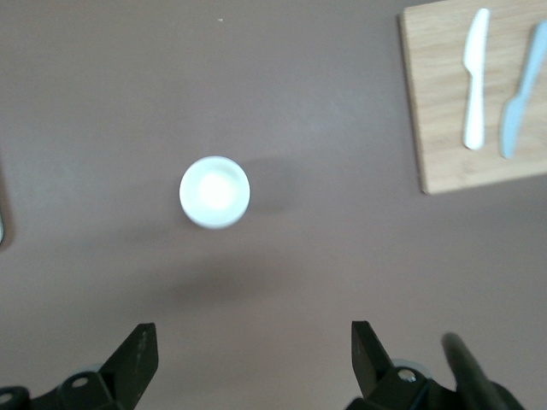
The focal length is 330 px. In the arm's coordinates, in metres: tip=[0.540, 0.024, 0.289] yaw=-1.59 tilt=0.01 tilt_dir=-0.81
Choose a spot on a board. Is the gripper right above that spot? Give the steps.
Board: at (433, 27)
Spot straight below the gripper: (263, 228)
Error right in the image ≈ 0.219 m
Error up in the image ≈ 0.254 m
Image right, in the arm's axes = (cos(yaw), sin(yaw)) = (cos(-1.59), sin(-1.59)) = (-0.019, -1.000)
Image up, in the arm's axes = (-sin(yaw), cos(yaw)) = (1.000, -0.019)
Move = error right × image right + error up × image up = 0.219 × (-0.019, -1.000) + 0.254 × (1.000, -0.019) = (0.250, -0.224) m
Target = tip + move = (0.540, 0.024) + (0.250, -0.224) = (0.790, -0.200) m
Length of the move = √(0.250² + (-0.224)²) = 0.336 m
Lined up (within 0.02 m)? 0.336 ≥ 0.02, so no
